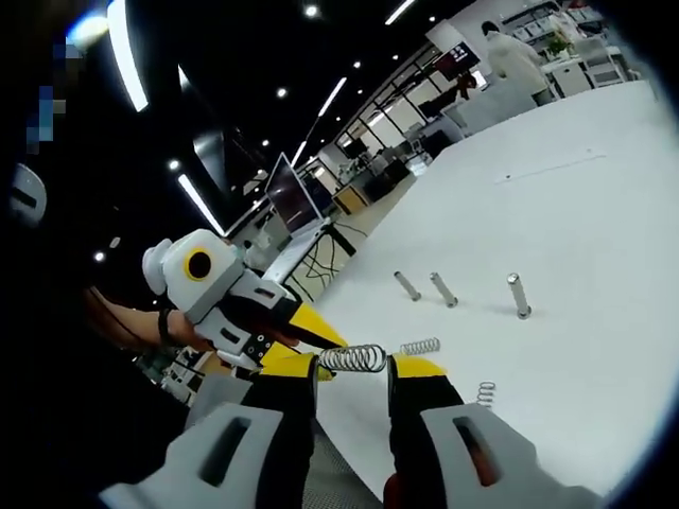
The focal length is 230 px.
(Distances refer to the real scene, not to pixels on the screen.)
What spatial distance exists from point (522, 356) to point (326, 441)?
0.271 meters

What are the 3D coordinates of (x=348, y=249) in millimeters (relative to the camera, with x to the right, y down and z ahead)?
(1, -38, 890)

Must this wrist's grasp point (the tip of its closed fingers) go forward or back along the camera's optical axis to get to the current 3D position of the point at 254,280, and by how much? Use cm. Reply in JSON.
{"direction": "forward", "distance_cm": 7.4}

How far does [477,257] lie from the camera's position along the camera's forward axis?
1.003ft

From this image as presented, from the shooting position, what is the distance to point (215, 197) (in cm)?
412.3

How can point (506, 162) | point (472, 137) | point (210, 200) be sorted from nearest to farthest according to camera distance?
point (506, 162), point (472, 137), point (210, 200)

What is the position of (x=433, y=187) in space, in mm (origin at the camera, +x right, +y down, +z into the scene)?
(288, -245, 697)

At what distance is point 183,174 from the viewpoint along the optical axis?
8.924 ft

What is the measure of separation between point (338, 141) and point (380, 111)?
1462 millimetres

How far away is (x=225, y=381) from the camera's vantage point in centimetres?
29.5

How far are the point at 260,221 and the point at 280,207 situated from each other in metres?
5.177

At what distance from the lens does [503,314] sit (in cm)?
20.4

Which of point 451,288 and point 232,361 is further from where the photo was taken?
point 451,288

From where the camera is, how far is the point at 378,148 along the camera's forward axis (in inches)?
218.50

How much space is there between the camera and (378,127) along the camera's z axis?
17.737 feet

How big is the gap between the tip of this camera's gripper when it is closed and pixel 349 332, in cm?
29.3

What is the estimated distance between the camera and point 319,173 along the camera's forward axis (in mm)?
5608

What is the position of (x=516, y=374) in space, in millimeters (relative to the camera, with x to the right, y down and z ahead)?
(154, 106, 142)

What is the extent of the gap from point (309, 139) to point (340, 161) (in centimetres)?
104.7

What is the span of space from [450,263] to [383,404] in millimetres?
244

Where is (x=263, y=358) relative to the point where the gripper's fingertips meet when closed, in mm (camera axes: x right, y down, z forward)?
(-62, 7, 11)

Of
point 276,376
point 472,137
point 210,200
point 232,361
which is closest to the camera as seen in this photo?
point 276,376

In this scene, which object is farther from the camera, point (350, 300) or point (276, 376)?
point (350, 300)

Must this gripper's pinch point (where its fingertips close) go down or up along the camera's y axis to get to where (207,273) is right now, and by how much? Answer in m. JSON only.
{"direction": "up", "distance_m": 0.050}

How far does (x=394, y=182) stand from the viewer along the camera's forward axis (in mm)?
5111

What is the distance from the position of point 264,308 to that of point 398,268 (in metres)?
0.338

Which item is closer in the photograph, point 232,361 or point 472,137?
point 232,361
